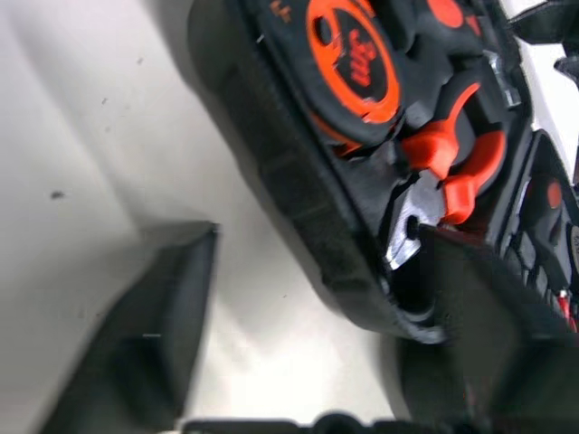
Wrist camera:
Query: What's the depth to point x=186, y=224?
Result: 96 mm, roughly.
Query: Which is the closer of the two, point x=374, y=51 or point x=294, y=107?
Result: Point x=294, y=107 is nearer.
Query: Compute the norm of the vector from point x=294, y=107 to point x=173, y=89.
Result: Roughly 35 mm.
Query: Looking at this photo, is point x=233, y=180 or point x=84, y=88 farther from where the picture was taken?
Result: Point x=233, y=180.
Query: Quick one: depth of point x=141, y=70?
Result: Depth: 95 mm.
Query: So how far away from us is point x=173, y=89 in this picture?
Result: About 100 mm.
Query: Please determine how far apart point x=84, y=88 and point x=233, y=180 are.
Result: The distance is about 44 mm.
Query: Distance, point x=374, y=51 to point x=186, y=224?
Result: They're about 87 mm apart.
